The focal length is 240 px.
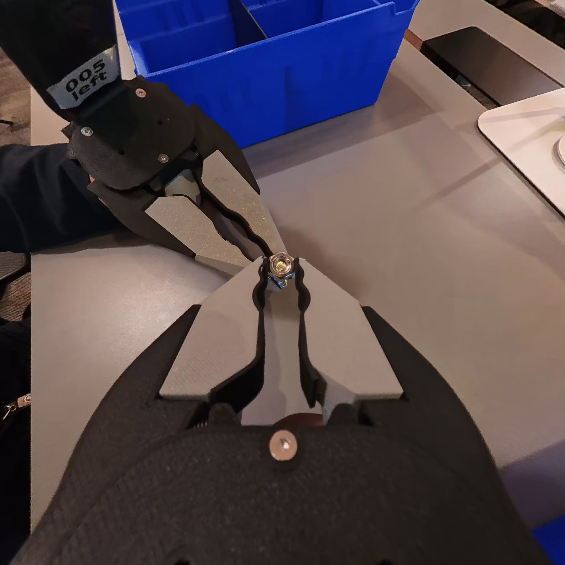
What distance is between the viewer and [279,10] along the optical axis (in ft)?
1.131

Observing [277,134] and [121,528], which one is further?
[277,134]

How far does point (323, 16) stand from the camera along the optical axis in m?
0.362

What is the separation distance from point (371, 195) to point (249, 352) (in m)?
0.253

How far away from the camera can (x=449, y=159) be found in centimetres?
28.1

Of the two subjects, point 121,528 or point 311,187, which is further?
point 311,187

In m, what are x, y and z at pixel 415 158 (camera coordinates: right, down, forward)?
(0.159, -0.148, 0.284)

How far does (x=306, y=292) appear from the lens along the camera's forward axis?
0.340ft

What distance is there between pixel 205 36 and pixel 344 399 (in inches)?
19.14

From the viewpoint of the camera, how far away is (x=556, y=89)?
31.6cm

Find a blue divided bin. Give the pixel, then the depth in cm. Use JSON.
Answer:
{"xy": [275, 70], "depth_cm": 23.3}

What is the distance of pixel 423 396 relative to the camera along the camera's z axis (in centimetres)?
6.3

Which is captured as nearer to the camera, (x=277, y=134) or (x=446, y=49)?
(x=277, y=134)

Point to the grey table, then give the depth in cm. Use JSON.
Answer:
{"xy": [413, 244], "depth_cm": 24.2}

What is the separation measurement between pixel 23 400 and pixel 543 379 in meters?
0.507

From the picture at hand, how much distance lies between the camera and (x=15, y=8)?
0.243 feet

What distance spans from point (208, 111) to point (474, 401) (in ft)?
1.173

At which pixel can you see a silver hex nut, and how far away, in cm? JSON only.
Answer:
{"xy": [280, 265], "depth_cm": 15.0}

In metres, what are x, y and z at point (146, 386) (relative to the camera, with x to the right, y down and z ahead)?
(-0.037, 0.028, 0.065)

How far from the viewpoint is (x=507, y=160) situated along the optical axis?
276mm
